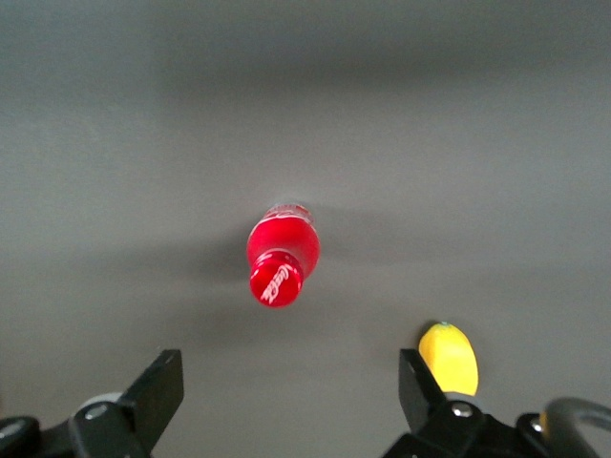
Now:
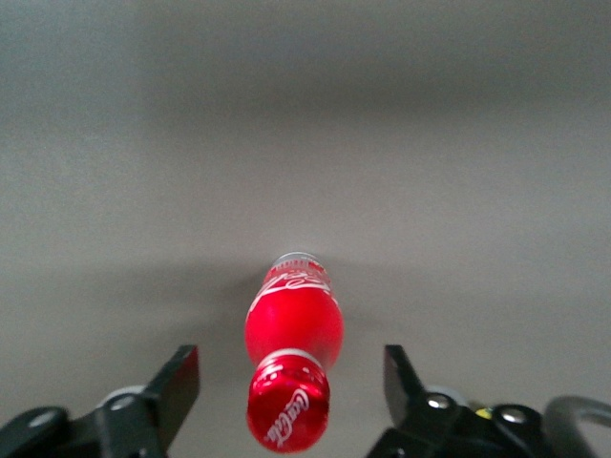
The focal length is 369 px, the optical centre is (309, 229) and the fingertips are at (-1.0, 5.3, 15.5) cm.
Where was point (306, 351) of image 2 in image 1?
[288, 249]
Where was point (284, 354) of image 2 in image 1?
[273, 250]
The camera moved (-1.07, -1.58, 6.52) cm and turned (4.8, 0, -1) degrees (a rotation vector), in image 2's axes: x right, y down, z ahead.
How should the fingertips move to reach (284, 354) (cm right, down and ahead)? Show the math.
In image 1: (273, 250)
Lens distortion: small
With the camera's turn undone = (273, 250) rotated by (-4.8, 0, 1) degrees = (272, 281)
Shift in y = 281 - 354 = -73 px
Pixels from centre = 281 - 229 = 52 px
Depth = (focal length × move down - pixels from centre × move ahead) / shift = (369 × (-1.58) - 52 × 6.52) / (-73) = (-583.02 - 339.04) / (-73) = -922.06 / (-73) = 12.6 cm
Right of the camera = (x - centre x) × depth / focal length = (284 - 309) × 12.6 / 369 = -0.9 cm
Down from the camera = (y - centre y) × depth / focal length = (354 - 229) × 12.6 / 369 = 4.3 cm
From the fingertips = (right, down, depth) - fingertips = (-0.9, 4.3, 12.6) - (-1.0, 5.3, 15.5) = (0.1, -1.0, -2.9) cm
Is that point where the fingertips would close? maybe
